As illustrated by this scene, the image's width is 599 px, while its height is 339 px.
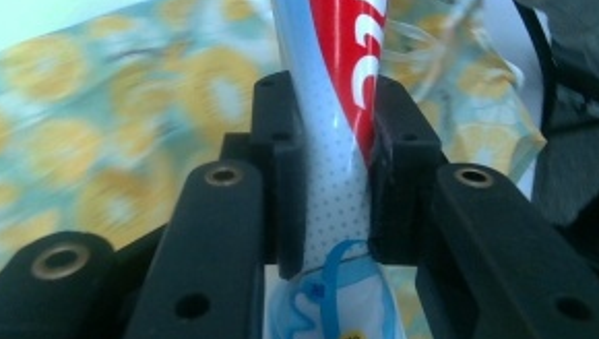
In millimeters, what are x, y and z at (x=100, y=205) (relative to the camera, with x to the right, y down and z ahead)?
(-115, 21, 257)

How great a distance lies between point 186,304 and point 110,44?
0.287 m

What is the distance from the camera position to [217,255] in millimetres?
62

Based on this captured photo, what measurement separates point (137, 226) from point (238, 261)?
0.206m

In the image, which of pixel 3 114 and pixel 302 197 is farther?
pixel 3 114

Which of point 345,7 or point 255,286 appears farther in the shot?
point 345,7

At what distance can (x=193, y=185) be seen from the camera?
0.078 metres

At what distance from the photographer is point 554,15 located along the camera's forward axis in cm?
29.8

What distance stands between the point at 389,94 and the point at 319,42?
0.022m

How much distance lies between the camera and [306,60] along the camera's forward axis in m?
0.099

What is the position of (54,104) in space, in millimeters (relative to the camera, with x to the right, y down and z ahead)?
(-156, -41, 280)

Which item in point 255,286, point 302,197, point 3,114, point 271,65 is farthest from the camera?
point 271,65

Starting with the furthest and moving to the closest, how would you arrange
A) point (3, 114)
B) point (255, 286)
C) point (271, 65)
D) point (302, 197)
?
point (271, 65) → point (3, 114) → point (302, 197) → point (255, 286)

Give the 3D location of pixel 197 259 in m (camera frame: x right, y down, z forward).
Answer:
(-0.014, 0.012, 0.061)

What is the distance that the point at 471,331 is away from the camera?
68mm

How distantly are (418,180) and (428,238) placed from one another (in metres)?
0.011

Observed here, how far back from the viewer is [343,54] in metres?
0.098

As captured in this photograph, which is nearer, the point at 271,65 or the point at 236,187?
the point at 236,187

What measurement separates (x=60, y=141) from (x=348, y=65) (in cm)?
23.9

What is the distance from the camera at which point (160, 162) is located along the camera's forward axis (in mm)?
281

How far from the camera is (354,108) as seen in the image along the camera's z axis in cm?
9.8

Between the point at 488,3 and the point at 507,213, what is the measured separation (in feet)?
1.410

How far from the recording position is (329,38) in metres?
0.098
